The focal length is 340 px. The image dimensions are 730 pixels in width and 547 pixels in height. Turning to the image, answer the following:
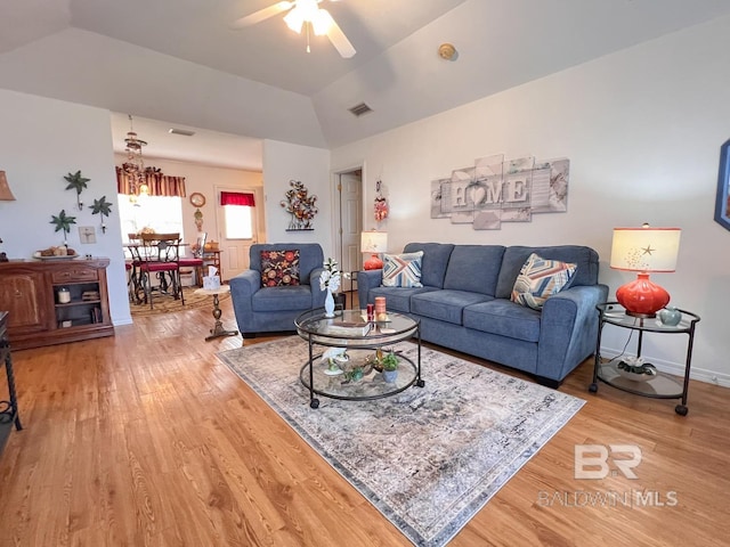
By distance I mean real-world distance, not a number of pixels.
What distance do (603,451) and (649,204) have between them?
1.89 meters

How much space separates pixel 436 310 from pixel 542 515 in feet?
5.61

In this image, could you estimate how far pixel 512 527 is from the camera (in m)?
1.22

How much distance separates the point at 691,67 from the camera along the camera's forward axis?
227 centimetres

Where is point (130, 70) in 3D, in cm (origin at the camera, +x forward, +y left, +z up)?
(335, 233, 202)

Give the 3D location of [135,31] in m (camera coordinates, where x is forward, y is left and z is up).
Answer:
(2.94, 2.00, 2.11)

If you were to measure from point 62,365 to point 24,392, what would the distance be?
0.53 metres

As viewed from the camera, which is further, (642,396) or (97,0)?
(97,0)

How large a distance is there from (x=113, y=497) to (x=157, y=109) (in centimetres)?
402

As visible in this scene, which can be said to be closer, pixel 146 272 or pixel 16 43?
pixel 16 43

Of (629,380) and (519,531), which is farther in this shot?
(629,380)

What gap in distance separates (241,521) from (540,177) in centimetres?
331

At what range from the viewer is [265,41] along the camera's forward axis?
125 inches

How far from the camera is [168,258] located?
545 centimetres

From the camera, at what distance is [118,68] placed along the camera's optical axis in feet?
10.8

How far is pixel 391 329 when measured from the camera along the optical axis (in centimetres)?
211

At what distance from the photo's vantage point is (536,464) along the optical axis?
5.07 feet

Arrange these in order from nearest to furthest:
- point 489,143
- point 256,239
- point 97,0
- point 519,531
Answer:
point 519,531, point 97,0, point 489,143, point 256,239

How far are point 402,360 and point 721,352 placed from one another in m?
2.16

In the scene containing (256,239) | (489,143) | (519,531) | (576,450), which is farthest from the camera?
(256,239)

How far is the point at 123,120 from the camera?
428 cm

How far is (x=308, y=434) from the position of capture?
1767 mm

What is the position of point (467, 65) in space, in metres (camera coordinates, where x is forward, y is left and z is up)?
(3.17, -0.96, 1.96)
